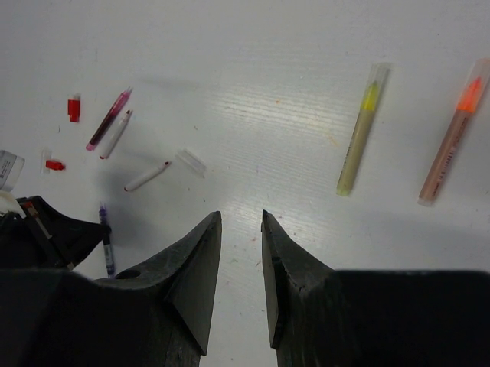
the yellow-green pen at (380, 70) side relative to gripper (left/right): Right.
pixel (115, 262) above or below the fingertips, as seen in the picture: Below.
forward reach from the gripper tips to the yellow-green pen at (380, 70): 6 inches.
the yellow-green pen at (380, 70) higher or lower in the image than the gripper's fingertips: Higher.
